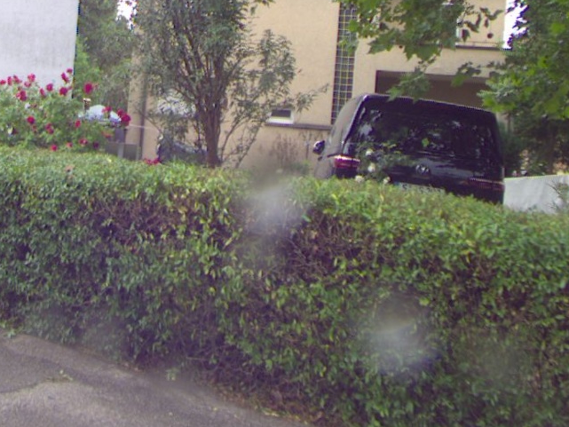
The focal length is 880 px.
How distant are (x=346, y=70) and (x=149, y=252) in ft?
75.4

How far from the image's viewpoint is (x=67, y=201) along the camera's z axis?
4.78m

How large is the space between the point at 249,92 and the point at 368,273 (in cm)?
342

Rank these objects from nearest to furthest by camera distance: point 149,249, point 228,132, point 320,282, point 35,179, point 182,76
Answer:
point 320,282
point 149,249
point 35,179
point 182,76
point 228,132

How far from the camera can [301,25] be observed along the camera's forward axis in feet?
87.7

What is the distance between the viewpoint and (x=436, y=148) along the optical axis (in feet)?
32.3

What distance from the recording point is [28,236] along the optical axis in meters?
4.99

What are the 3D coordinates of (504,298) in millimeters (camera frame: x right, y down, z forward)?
(873, 325, 3904)

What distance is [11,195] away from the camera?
4981mm

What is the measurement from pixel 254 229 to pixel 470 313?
1.04 meters

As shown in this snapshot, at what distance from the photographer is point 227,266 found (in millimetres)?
4840

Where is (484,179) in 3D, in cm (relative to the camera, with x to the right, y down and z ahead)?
(202, -36, 975)

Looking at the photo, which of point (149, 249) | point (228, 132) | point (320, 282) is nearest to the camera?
point (320, 282)

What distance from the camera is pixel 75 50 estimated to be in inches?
588

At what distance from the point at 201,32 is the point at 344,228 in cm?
337

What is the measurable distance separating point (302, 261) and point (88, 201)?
1.24 m

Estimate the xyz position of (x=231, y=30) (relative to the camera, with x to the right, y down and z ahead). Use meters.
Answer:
(-0.40, -1.33, 6.63)

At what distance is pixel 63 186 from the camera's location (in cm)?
477

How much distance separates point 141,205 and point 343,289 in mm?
1216

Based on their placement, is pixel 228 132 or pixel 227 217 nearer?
pixel 227 217

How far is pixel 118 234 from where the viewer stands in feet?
16.1

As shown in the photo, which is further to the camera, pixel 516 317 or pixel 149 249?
pixel 149 249

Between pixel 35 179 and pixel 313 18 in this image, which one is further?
pixel 313 18
